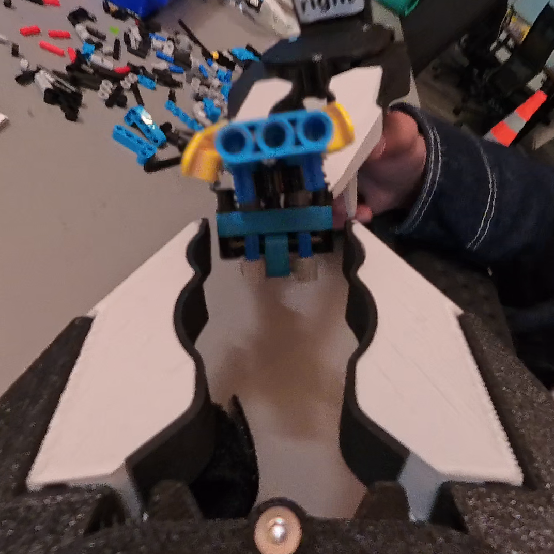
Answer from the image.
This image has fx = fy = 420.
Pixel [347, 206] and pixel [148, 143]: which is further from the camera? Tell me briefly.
Pixel [148, 143] sits farther back.
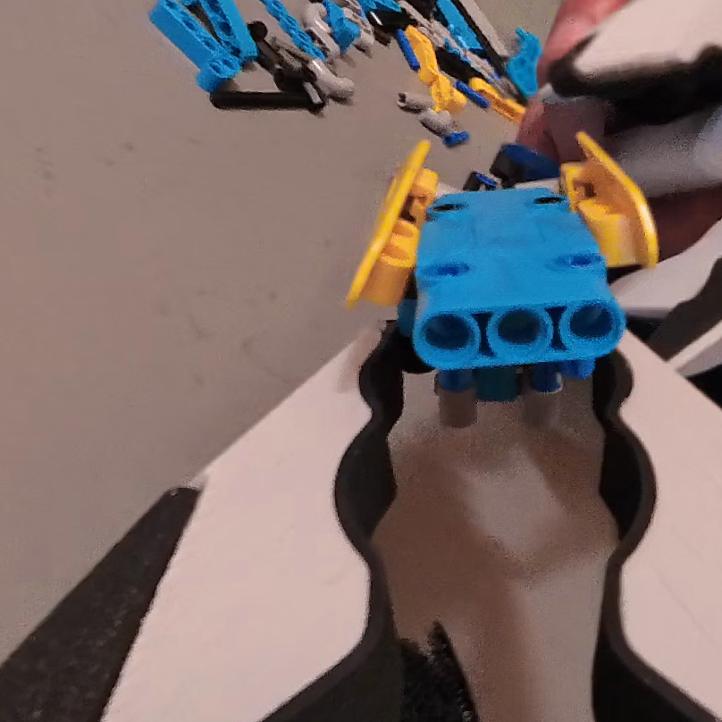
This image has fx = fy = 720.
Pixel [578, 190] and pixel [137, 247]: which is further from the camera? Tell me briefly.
Pixel [137, 247] sits farther back.
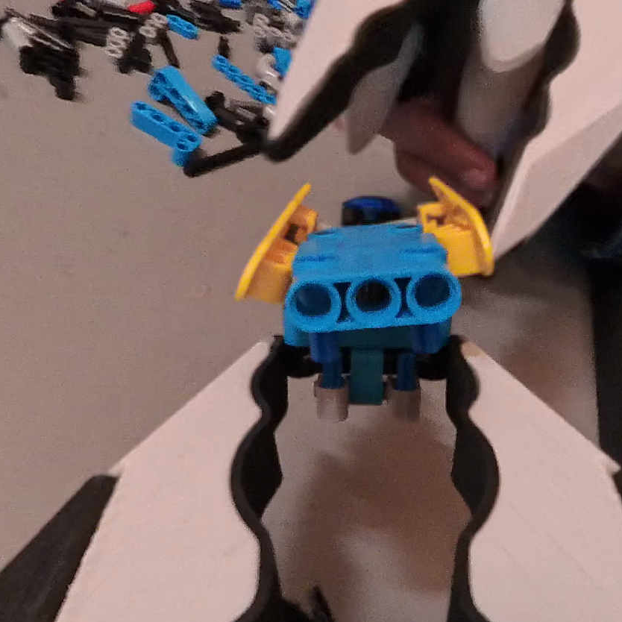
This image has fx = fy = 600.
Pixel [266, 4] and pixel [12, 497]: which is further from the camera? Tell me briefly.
Pixel [266, 4] sits farther back.
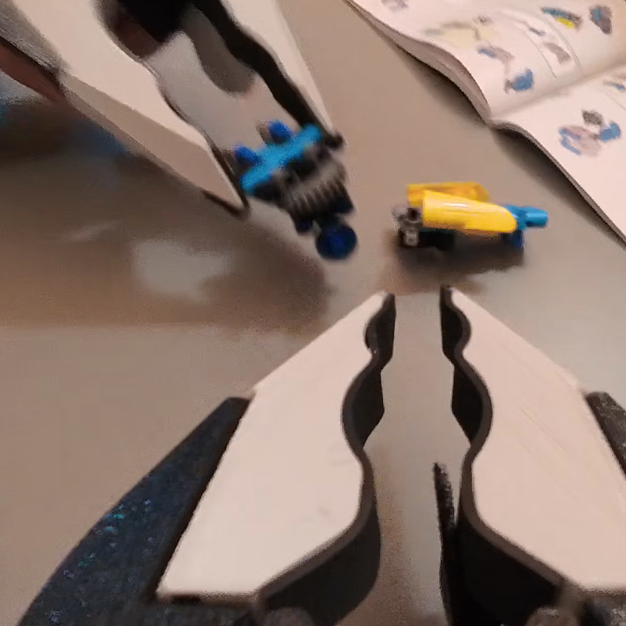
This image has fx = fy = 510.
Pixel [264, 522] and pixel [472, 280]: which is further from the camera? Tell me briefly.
Pixel [472, 280] sits farther back.
